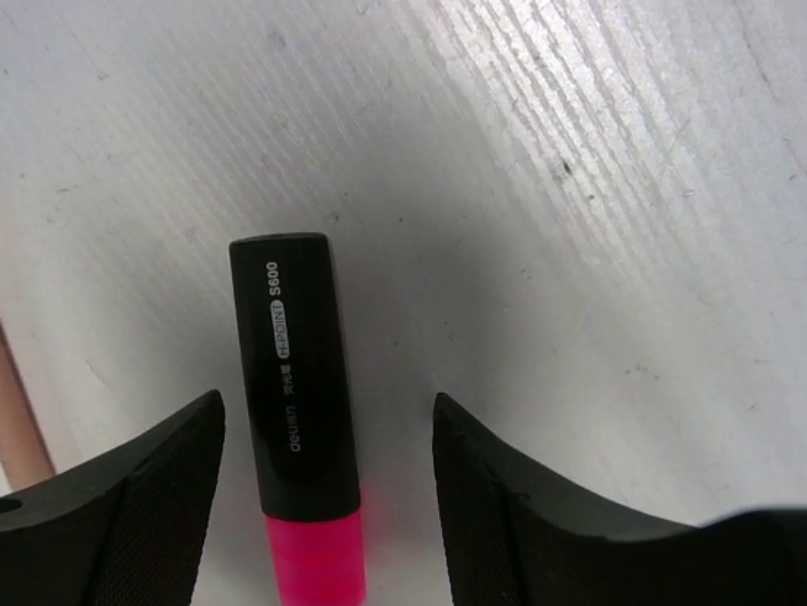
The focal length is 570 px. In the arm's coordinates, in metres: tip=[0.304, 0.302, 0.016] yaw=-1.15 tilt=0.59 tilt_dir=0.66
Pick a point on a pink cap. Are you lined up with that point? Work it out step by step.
Pink cap: pixel (317, 565)
Where the gripper would land: (326, 406)
Offset right in the picture ~ 0.000 m
Offset up in the picture ~ -0.043 m
Picture right, in the arm's axes = (cos(yaw), sin(yaw)) = (cos(-1.15), sin(-1.15)) = (0.408, -0.913)
Picture up, in the arm's axes = (-sin(yaw), cos(yaw)) = (0.913, 0.408)
Move = offset right * picture right + offset up * picture up = 0.000 * (0.408, -0.913) + (-0.043) * (0.913, 0.408) = (-0.039, -0.018) m
Target = tip + move = (0.304, 0.302) + (-0.039, -0.018) = (0.265, 0.284) m
Length of the move = sqrt((-0.039)**2 + (-0.018)**2) = 0.043 m
Lined up (within 0.02 m)? 0.043 >= 0.02, so no
